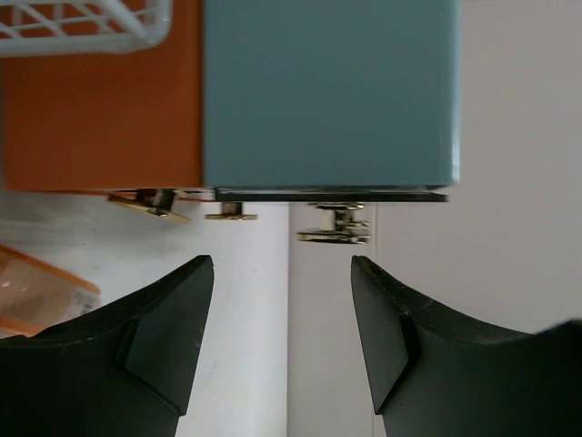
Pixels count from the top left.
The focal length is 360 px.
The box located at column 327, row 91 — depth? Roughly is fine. 10 cm
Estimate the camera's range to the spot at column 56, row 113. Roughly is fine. 11 cm
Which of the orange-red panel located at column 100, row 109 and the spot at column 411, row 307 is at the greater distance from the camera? The orange-red panel located at column 100, row 109
